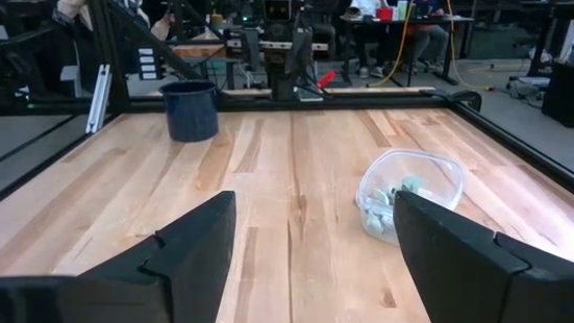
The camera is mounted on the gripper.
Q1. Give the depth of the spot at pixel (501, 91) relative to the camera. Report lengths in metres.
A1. Its depth is about 3.672 metres.

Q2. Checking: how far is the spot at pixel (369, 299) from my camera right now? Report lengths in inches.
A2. I'd say 11.3 inches.

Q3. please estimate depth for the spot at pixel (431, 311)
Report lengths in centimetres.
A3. That's 8.7 centimetres.

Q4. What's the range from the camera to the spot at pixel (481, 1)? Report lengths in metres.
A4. Roughly 3.716 metres from the viewpoint.

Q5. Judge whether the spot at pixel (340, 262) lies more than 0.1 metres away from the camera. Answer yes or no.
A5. yes

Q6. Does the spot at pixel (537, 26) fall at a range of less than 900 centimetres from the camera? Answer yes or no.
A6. yes

